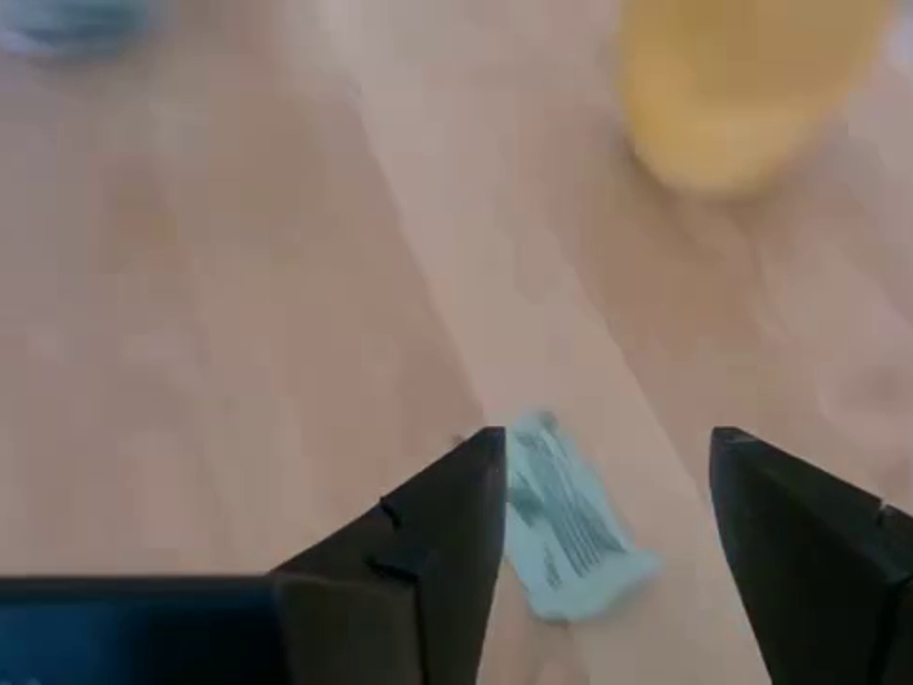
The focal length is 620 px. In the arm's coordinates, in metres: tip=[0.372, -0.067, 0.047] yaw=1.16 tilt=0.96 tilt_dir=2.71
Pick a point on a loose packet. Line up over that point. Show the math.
Loose packet: at (563, 518)
Where the gripper would land: (585, 539)
Error right in the picture ~ -0.006 m
Error up in the picture ~ 0.005 m
Picture right, in the arm's axes = (cos(yaw), sin(yaw)) = (cos(1.16), sin(1.16)) = (0.399, 0.917)
Picture up, in the arm's axes = (-sin(yaw), cos(yaw)) = (-0.917, 0.399)
Move = error right * picture right + error up * picture up = -0.006 * (0.399, 0.917) + 0.005 * (-0.917, 0.399) = (-0.007, -0.004) m
New position = tip + move = (0.372, -0.067) + (-0.007, -0.004) = (0.365, -0.071) m
Length of the move = sqrt((-0.007)**2 + (-0.004)**2) = 0.008 m
Already lined up (within 0.02 m)? 0.008 < 0.02, so yes
